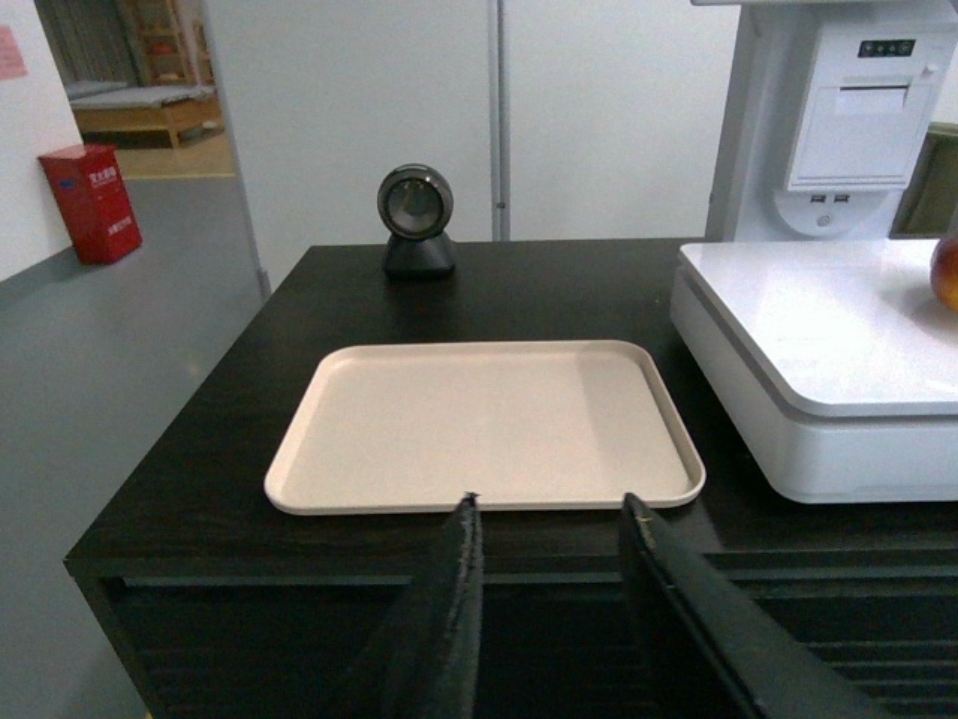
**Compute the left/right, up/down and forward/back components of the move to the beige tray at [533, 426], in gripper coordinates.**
Right by 0.027 m, then down by 0.213 m, then forward by 0.319 m.

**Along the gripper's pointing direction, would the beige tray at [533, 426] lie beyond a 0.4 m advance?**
No.

